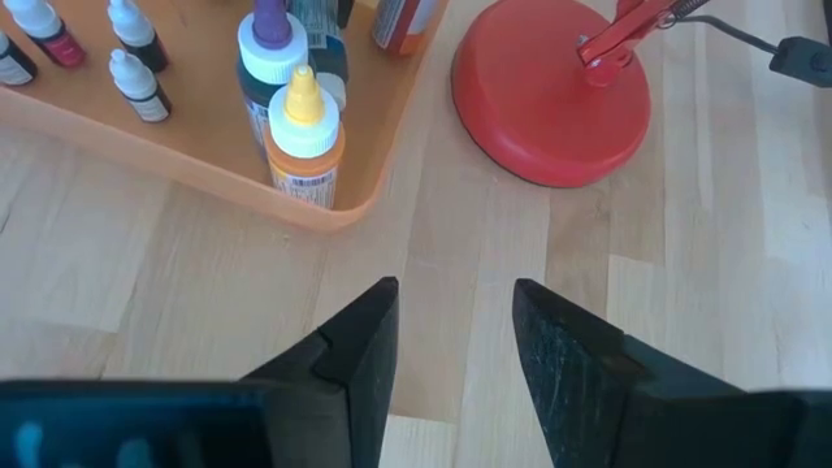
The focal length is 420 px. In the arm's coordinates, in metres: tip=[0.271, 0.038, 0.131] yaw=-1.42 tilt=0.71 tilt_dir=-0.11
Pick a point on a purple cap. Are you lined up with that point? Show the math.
Purple cap: pixel (273, 27)
Spot straight below the gripper: (377, 343)
Error right in the picture ≈ -0.060 m
Error up in the picture ≈ 0.108 m
Picture right, in the arm's axes = (cos(yaw), sin(yaw)) = (cos(-1.42), sin(-1.42)) = (0.150, -0.989)
Picture up, in the arm's axes = (-sin(yaw), cos(yaw)) = (0.989, 0.150)
Move = error right · picture right + error up · picture up = -0.060 · (0.150, -0.989) + 0.108 · (0.989, 0.150) = (0.098, 0.076) m
New position = tip + move = (0.271, 0.038) + (0.098, 0.076) = (0.369, 0.114) m
Length of the move = √(0.098² + 0.076²) = 0.124 m
Lined up (within 0.02 m)? 0.124 ≥ 0.02, so no
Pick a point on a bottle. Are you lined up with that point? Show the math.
Bottle: pixel (134, 30)
Spot straight below the gripper: (377, 343)
Error right in the picture ≈ -0.140 m
Error up in the picture ≈ 0.151 m
Picture right, in the arm's axes = (cos(yaw), sin(yaw)) = (cos(-1.42), sin(-1.42)) = (0.150, -0.989)
Picture up, in the arm's axes = (-sin(yaw), cos(yaw)) = (0.989, 0.150)
Move = error right · picture right + error up · picture up = -0.140 · (0.150, -0.989) + 0.151 · (0.989, 0.150) = (0.128, 0.161) m
New position = tip + move = (0.271, 0.038) + (0.128, 0.161) = (0.399, 0.199) m
Length of the move = √(0.128² + 0.161²) = 0.206 m
Lined up (within 0.02 m)? 0.206 ≥ 0.02, so no
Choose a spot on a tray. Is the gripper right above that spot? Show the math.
Tray: pixel (212, 124)
Spot straight below the gripper: (377, 343)
Error right in the picture ≈ -0.106 m
Error up in the picture ≈ 0.124 m
Picture right, in the arm's axes = (cos(yaw), sin(yaw)) = (cos(-1.42), sin(-1.42)) = (0.150, -0.989)
Picture up, in the arm's axes = (-sin(yaw), cos(yaw)) = (0.989, 0.150)
Move = error right · picture right + error up · picture up = -0.106 · (0.150, -0.989) + 0.124 · (0.989, 0.150) = (0.107, 0.123) m
New position = tip + move = (0.271, 0.038) + (0.107, 0.123) = (0.378, 0.161) m
Length of the move = √(0.107² + 0.123²) = 0.163 m
Lined up (within 0.02 m)? 0.163 ≥ 0.02, so no
